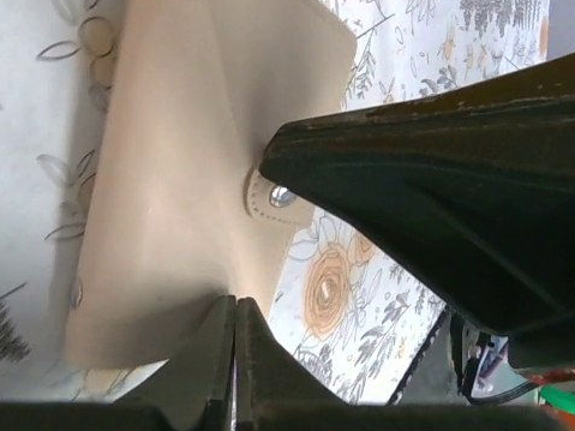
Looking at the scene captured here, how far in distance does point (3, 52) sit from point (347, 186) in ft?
0.269

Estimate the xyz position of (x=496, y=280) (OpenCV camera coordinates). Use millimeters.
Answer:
(56, 18, 143)

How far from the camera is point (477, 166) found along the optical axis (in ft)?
0.354

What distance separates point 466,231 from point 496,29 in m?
0.333

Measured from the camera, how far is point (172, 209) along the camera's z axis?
123mm

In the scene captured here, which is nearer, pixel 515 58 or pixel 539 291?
pixel 539 291

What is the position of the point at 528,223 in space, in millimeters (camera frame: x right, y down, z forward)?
(55, 2, 122)

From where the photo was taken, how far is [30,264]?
4.29 inches

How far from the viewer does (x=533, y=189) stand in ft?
0.367

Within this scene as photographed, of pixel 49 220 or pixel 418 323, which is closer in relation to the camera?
pixel 49 220

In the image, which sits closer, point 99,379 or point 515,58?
point 99,379

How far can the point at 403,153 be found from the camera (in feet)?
0.380

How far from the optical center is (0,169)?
0.334 ft

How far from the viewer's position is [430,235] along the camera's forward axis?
0.138 meters

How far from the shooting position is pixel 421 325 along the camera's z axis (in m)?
0.336

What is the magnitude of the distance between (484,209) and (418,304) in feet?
0.704

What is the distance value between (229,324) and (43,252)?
45 mm
